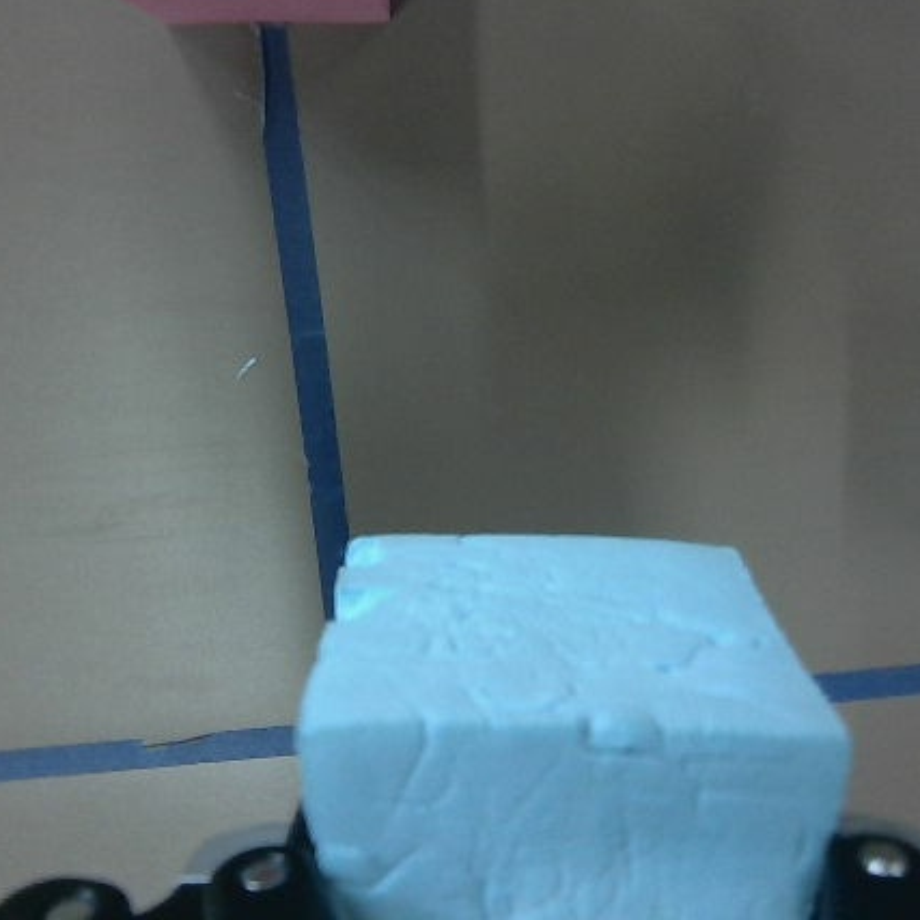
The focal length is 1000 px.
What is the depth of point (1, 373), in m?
0.277
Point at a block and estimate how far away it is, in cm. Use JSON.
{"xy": [569, 727], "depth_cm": 10.8}
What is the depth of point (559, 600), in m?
0.133
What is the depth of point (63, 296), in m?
0.273
